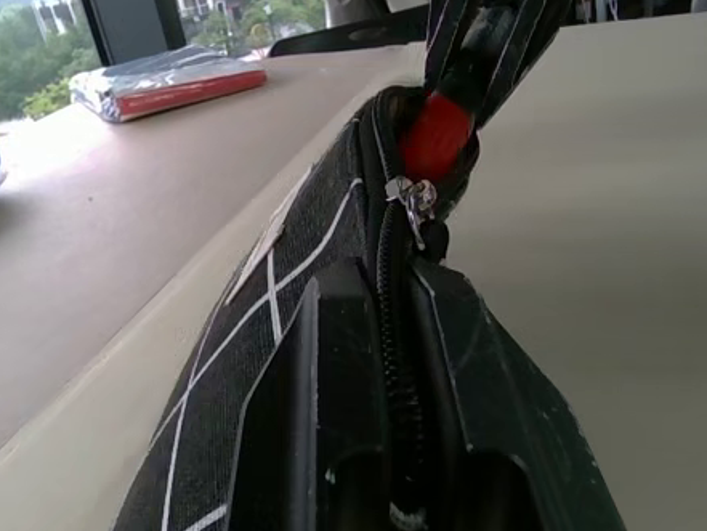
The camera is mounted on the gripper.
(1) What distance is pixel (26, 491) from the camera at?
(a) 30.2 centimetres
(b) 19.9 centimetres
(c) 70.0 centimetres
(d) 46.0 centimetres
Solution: b
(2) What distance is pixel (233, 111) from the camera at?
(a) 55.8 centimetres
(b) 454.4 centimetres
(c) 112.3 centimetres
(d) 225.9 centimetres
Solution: a
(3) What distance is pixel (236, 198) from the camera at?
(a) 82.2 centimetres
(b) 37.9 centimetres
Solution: b
